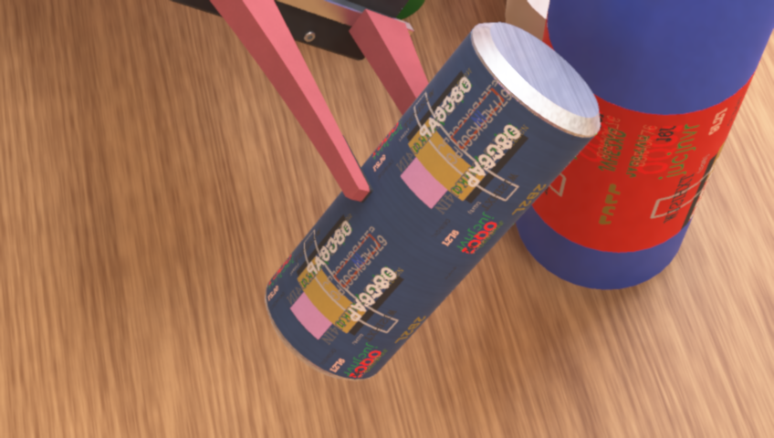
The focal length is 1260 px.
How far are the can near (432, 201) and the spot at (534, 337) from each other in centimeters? 22.2 centimeters
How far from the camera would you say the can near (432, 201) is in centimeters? 40.8 centimeters
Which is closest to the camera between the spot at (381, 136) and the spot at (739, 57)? the spot at (739, 57)
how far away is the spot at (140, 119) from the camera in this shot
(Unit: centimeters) 67.6 centimeters
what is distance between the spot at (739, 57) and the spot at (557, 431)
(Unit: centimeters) 20.8 centimeters
